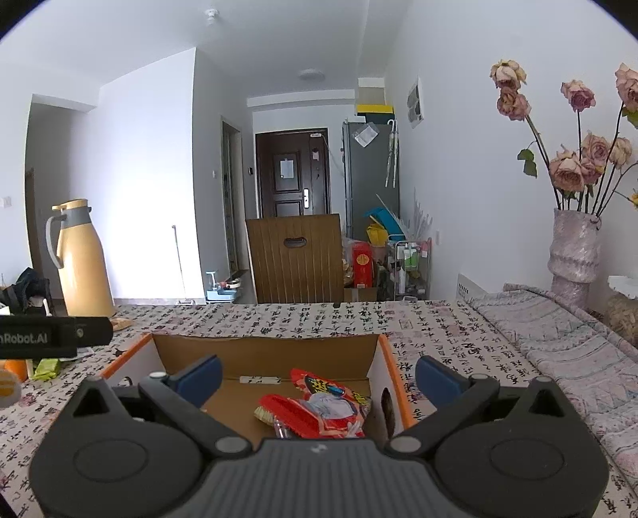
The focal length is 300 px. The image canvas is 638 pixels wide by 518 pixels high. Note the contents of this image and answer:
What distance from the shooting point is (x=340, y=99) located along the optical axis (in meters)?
3.818

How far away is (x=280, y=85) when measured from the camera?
351.0cm

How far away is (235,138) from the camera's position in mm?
3690

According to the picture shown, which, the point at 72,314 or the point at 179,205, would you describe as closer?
the point at 72,314

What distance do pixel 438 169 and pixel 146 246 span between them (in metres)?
2.759

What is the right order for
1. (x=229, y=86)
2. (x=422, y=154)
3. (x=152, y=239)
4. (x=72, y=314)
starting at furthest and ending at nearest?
(x=229, y=86) > (x=152, y=239) > (x=422, y=154) > (x=72, y=314)

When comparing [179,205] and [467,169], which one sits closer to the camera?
[467,169]

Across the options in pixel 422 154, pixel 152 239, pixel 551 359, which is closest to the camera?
pixel 551 359

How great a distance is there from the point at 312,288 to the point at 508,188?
35.36 inches

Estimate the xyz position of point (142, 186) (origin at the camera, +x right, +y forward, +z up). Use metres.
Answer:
(-1.804, 2.495, 1.032)

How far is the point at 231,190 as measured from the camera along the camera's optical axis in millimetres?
3761

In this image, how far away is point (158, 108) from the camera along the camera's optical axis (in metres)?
2.253

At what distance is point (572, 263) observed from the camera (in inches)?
17.84

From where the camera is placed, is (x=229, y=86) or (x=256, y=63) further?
(x=229, y=86)

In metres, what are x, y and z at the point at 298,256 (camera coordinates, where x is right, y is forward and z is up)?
(-0.087, 1.205, 0.127)

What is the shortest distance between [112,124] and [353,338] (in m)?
3.534

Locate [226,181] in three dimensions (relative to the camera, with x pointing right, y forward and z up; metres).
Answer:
(-1.193, 3.495, 1.366)

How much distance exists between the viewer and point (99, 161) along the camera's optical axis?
94.60 inches

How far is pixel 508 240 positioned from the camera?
963 mm

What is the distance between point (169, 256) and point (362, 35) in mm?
2945

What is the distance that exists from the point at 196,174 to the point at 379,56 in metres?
2.317

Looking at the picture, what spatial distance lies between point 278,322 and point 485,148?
1143 mm

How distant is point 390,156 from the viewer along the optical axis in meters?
2.777
